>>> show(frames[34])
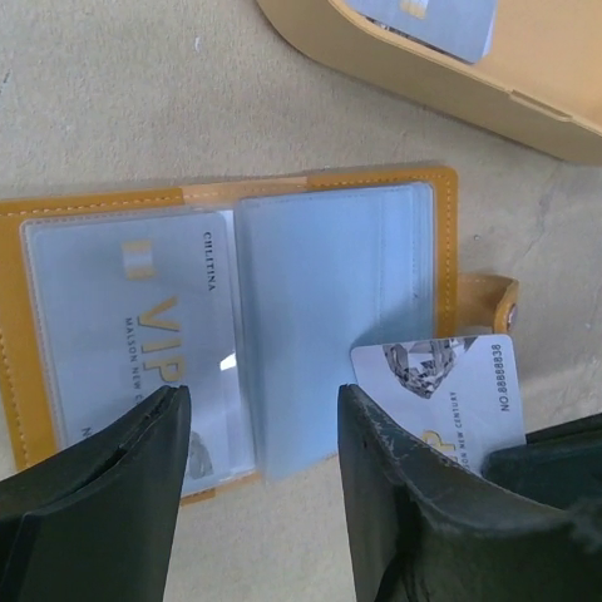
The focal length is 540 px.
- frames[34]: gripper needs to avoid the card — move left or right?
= right
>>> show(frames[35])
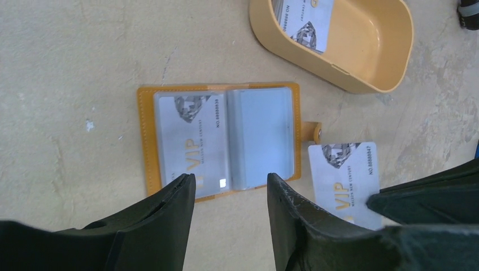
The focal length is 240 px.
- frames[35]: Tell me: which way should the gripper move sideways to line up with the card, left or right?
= right
